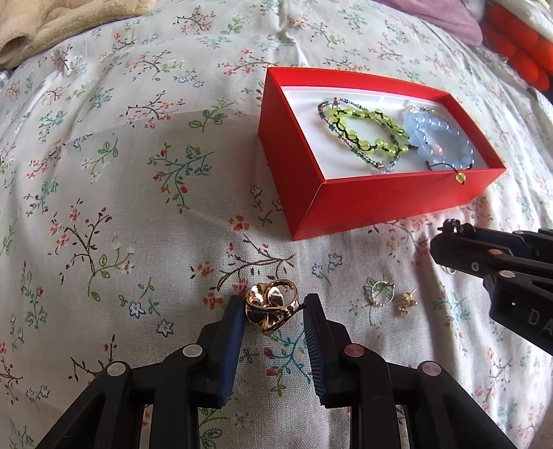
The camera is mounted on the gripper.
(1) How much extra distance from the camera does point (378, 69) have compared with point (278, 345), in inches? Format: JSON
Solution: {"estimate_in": 4.9}
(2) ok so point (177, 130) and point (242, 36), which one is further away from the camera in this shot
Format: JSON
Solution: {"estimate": "point (242, 36)"}
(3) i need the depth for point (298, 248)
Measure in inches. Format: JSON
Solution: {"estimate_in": 5.7}
